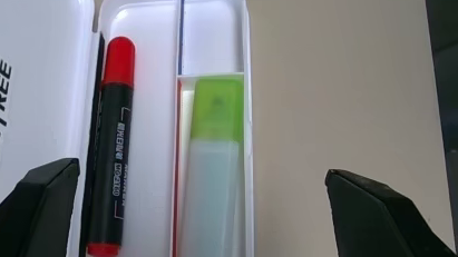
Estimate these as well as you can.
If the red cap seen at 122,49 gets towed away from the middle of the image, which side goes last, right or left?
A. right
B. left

A

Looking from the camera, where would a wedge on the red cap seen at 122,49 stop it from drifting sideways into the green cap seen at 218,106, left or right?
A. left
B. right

B

